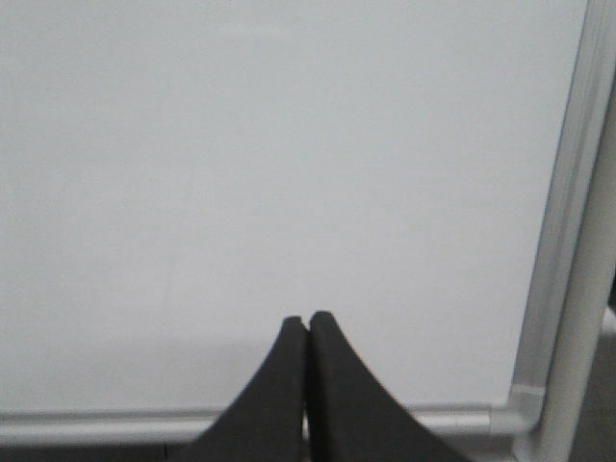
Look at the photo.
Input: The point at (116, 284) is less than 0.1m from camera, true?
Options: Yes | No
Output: No
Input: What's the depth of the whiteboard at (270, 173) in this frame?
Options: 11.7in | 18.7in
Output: 11.7in
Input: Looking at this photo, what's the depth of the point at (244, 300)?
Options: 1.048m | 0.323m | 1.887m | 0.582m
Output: 0.323m
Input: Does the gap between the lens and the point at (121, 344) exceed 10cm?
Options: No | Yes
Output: Yes
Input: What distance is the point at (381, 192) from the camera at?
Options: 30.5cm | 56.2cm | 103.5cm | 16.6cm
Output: 30.5cm
